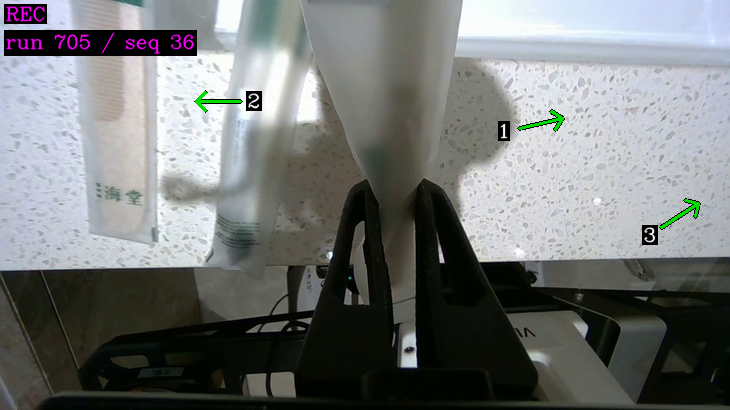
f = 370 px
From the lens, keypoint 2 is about 19.4 cm away.
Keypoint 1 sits 21.5 cm from the camera.
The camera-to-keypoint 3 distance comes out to 24.8 cm.
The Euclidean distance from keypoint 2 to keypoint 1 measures 20.4 cm.
